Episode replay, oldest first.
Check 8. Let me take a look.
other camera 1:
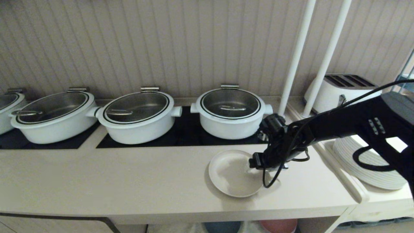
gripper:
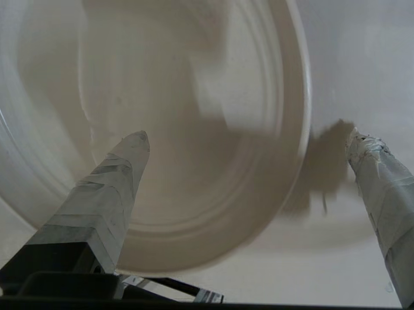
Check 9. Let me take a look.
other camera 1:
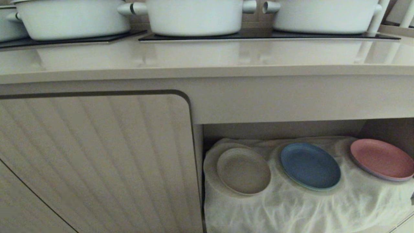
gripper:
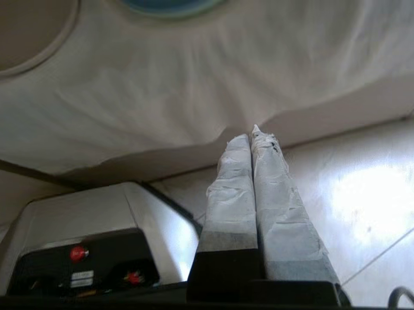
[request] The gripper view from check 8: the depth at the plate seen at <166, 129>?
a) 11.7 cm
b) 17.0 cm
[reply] b
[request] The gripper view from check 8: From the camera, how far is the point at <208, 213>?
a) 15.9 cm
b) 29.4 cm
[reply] a
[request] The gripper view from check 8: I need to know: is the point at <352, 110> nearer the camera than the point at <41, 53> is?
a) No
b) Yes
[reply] b
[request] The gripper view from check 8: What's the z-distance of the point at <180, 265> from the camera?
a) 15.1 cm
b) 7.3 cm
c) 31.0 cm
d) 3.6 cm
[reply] a
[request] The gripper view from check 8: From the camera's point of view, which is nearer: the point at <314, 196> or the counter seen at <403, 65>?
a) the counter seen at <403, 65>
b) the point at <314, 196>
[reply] a
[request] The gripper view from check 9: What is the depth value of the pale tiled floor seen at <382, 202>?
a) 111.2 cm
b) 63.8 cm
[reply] b
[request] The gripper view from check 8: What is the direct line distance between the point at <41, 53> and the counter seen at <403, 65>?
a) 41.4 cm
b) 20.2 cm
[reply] b
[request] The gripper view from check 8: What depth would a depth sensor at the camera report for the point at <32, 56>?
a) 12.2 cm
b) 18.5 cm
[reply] b
